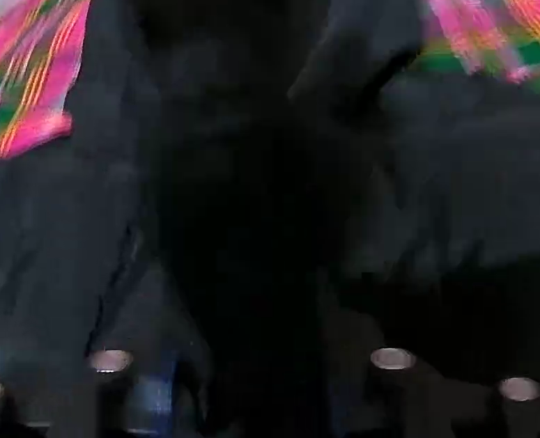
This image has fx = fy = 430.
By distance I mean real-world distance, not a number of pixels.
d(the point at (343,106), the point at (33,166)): 20 centimetres
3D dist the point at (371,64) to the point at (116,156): 16 centimetres
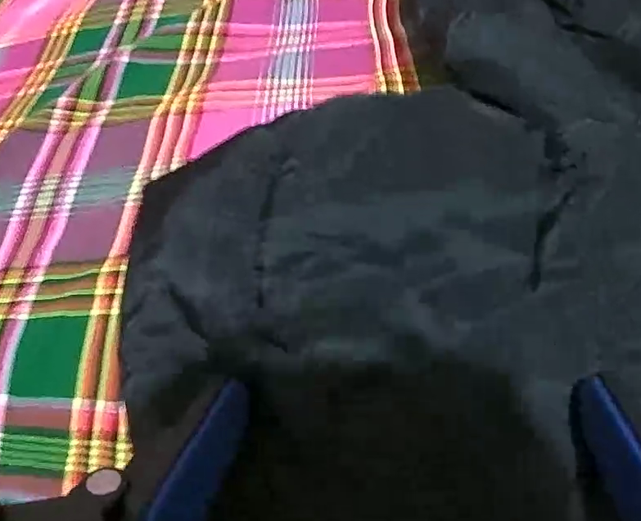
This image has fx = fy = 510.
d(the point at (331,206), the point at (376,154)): 2 centimetres
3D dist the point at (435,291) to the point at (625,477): 6 centimetres
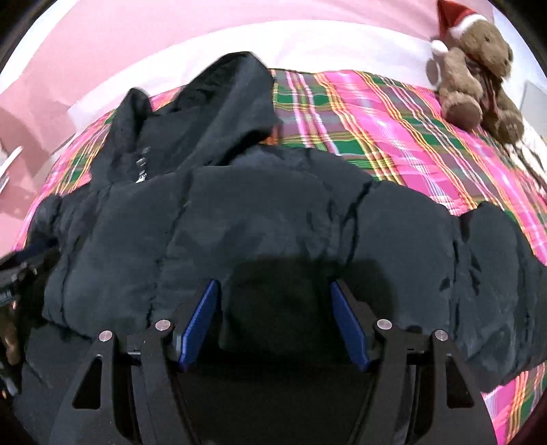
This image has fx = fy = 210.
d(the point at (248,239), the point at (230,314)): 4 centimetres
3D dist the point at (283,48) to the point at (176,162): 52 centimetres
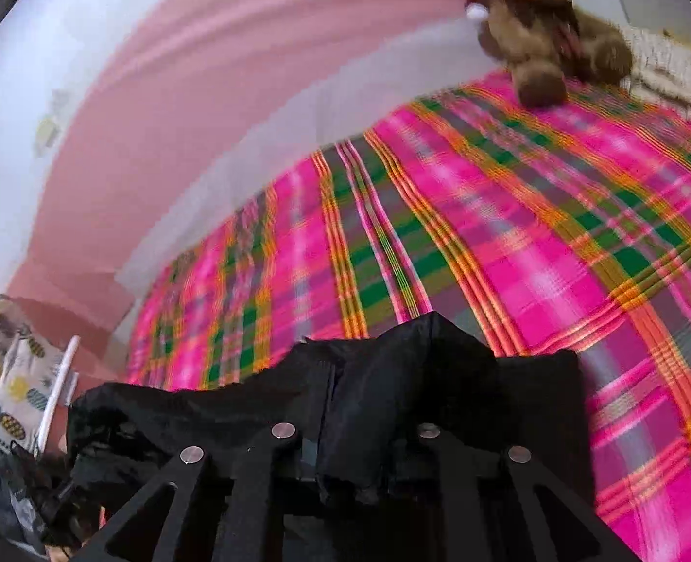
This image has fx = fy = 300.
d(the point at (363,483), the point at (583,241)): 30 centimetres
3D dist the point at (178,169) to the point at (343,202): 50 centimetres
